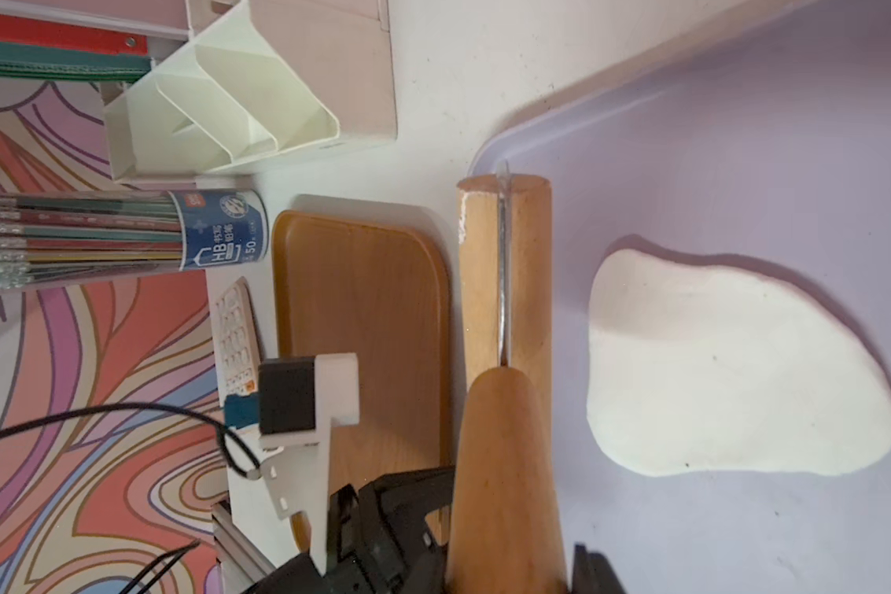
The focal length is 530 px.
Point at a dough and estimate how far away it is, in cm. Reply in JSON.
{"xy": [735, 366], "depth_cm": 21.7}
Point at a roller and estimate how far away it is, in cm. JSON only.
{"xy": [506, 267], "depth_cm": 15.4}
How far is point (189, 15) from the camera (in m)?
0.326
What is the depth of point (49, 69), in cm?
39.3
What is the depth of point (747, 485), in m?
0.221
